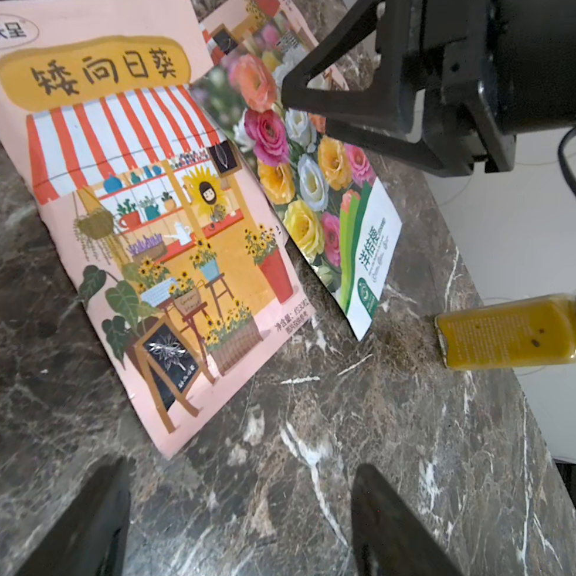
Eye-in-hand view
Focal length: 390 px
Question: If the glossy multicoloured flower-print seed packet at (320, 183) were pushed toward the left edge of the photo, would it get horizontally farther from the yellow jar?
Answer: yes

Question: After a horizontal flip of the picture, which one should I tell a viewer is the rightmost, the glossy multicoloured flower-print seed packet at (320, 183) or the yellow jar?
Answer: the glossy multicoloured flower-print seed packet

